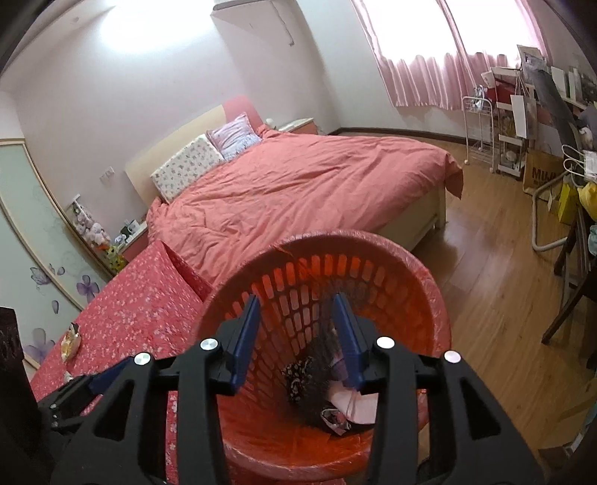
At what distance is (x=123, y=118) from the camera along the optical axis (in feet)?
4.844

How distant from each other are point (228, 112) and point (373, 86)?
60.92 inches

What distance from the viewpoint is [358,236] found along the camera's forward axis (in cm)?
24.4

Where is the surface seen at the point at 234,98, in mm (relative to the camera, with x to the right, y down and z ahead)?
(-656, -1490, 1964)

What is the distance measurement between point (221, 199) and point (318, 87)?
2.156 metres

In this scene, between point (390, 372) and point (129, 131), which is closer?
point (390, 372)

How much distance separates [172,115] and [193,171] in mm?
684

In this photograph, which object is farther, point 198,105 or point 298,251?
point 198,105

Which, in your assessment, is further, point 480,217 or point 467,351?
point 480,217

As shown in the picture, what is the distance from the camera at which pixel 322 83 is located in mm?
2410

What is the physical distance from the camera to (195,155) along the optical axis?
183.5 cm

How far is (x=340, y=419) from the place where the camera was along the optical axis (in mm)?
238

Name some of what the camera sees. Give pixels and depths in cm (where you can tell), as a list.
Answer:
- dark chair (571,298)
- blurred dark scrap (323,354)
- snack wrapper (71,339)
- salmon duvet (306,186): 94.7 cm
- red flowered cloth (142,309): 29.8 cm

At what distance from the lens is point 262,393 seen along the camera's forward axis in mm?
276

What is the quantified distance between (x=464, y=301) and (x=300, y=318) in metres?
0.772

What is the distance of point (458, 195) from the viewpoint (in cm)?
92.5

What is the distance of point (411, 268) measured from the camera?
0.189 m

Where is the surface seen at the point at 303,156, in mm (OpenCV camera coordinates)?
(27, -493, 1252)
